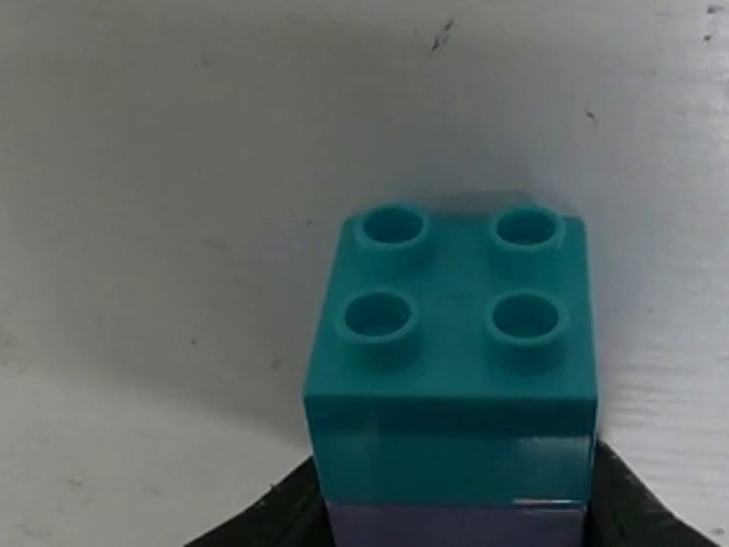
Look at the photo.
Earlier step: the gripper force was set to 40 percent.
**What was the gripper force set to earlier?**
The gripper force was set to 40 percent.

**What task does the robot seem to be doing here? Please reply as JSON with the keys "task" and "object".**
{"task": "gripping or handling toy building bricks", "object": "toy brick with studs"}

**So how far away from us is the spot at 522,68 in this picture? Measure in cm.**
10.6 cm

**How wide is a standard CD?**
A standard CD is 12 centimetres across.

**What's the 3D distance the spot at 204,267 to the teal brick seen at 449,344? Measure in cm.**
4.5 cm

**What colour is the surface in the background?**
The surface is a pale greyish white.

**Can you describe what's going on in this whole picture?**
A teal toy building brick with four round studs on top sits between dark gripper fingers at the bottom of the view, with a purplish piece just below it. Behind it is a plain, pale surface with a few small dark marks and scuffs.

